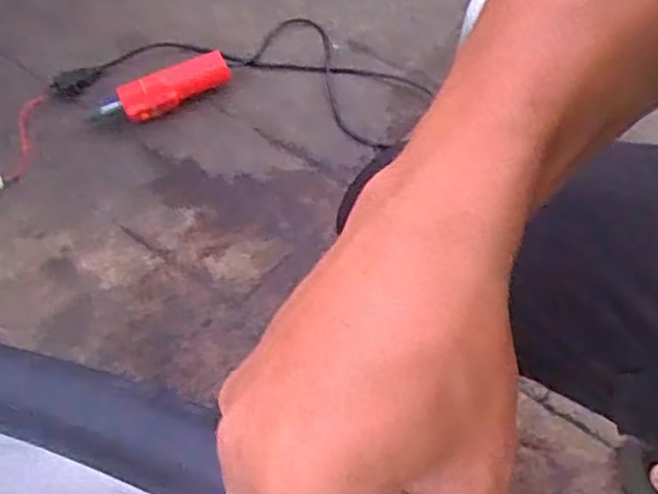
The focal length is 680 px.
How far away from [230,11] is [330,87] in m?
0.19

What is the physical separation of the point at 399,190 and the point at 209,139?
0.63m

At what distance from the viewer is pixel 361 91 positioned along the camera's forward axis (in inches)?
33.03

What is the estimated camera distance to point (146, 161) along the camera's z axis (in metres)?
0.78

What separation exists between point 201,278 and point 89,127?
24.4 centimetres

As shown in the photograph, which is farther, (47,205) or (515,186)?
(47,205)

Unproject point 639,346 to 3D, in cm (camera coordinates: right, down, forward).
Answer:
(16.1, 5.2, 35.1)

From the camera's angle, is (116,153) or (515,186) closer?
(515,186)

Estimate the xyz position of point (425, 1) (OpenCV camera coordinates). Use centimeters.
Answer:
(13.4, -34.1, 94.2)

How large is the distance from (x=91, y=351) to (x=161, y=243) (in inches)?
5.26

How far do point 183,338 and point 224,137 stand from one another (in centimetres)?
25.6

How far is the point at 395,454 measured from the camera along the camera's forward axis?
0.16 m

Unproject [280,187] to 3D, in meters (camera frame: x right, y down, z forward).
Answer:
(-0.055, -0.067, 0.769)

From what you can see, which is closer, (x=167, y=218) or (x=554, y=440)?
(x=554, y=440)

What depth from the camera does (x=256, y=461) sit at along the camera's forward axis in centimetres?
16.9

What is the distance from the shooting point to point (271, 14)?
2.972ft

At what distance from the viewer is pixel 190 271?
2.325 ft

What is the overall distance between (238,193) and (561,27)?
58.0 centimetres

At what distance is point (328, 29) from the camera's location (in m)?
0.89

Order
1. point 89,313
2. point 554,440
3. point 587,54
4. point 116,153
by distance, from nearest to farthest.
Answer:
point 587,54 < point 554,440 < point 89,313 < point 116,153

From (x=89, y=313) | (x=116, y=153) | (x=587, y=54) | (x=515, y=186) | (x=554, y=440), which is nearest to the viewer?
(x=515, y=186)

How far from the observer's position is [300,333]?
18.3 centimetres

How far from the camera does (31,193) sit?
0.75m
